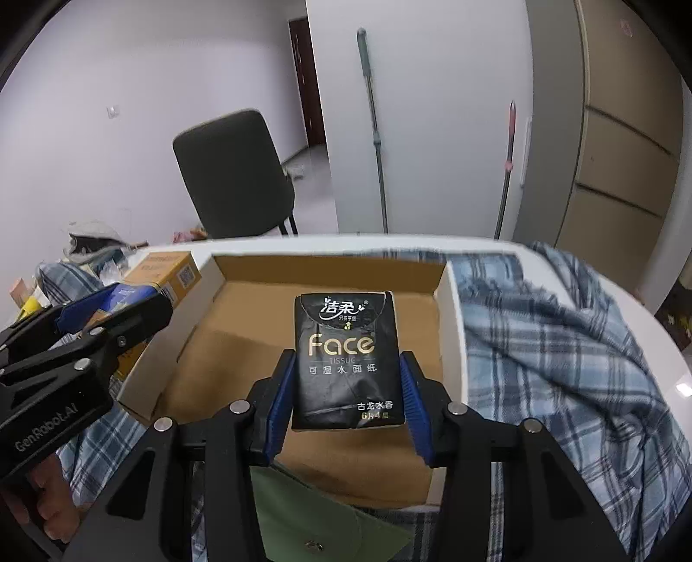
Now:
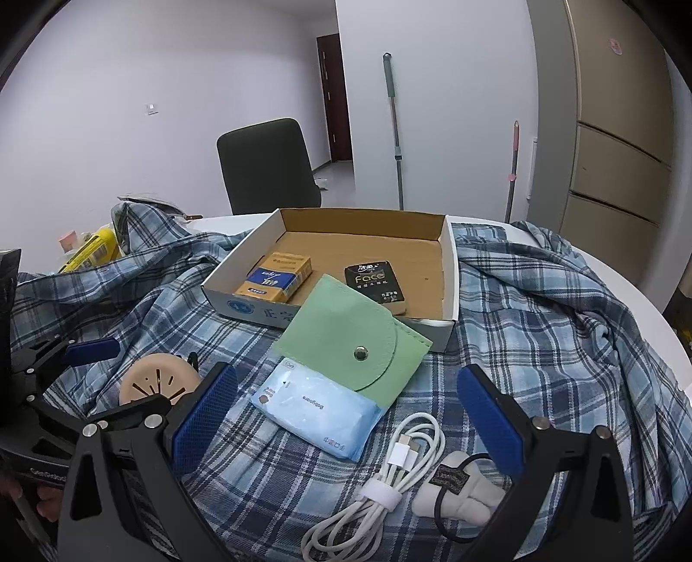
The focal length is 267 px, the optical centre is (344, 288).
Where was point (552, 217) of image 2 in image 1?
[555, 213]
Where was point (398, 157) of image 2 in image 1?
[377, 143]
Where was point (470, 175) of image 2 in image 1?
[458, 161]
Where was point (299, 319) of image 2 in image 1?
hidden
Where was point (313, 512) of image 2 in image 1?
out of view
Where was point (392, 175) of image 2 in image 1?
[371, 164]
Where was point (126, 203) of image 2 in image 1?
[42, 269]
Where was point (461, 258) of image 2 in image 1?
[468, 329]
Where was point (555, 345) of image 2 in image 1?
[579, 465]
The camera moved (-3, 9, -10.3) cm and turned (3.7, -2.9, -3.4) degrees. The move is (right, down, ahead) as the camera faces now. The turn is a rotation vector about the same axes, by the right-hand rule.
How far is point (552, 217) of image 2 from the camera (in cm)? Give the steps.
In image 1: (555, 213)
Lens distortion: too large to triangulate
Depth by eye ≈ 78.8 cm
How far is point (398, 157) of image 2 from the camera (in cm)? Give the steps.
In image 1: (377, 143)
Lens distortion: too large to triangulate
Depth by eye ≈ 119.2 cm
